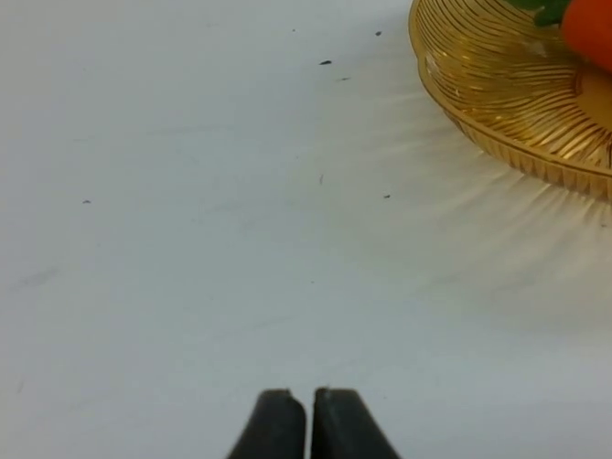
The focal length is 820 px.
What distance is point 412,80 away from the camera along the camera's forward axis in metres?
0.418

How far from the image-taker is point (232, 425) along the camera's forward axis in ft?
0.882

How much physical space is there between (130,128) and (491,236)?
190 millimetres

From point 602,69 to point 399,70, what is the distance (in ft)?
0.319

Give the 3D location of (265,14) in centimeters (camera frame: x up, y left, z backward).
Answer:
(12.7, 2.4, -49.0)

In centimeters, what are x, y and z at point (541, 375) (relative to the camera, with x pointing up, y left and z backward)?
(-4.8, -7.7, -27.1)

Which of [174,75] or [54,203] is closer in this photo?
[54,203]

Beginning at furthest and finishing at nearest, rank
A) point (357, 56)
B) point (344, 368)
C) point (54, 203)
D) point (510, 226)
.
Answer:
point (357, 56), point (54, 203), point (510, 226), point (344, 368)

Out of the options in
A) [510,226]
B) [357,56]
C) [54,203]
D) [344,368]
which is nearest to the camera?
[344,368]

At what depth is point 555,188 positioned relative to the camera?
34.1cm

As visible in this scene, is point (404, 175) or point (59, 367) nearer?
point (59, 367)

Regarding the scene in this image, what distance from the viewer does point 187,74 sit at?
1.466 feet

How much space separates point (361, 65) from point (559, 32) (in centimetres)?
9.8

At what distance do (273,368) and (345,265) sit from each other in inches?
2.21

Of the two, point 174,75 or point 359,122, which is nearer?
point 359,122

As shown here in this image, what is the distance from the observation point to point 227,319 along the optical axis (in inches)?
12.04

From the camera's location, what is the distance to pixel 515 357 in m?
0.278

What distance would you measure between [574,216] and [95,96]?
0.829ft

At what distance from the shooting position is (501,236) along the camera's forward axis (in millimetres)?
324

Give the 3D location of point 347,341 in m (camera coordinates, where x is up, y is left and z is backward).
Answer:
(-0.040, -0.015, -0.291)

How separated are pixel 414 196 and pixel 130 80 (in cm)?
18.4

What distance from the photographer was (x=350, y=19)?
1.556ft

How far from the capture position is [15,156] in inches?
15.89
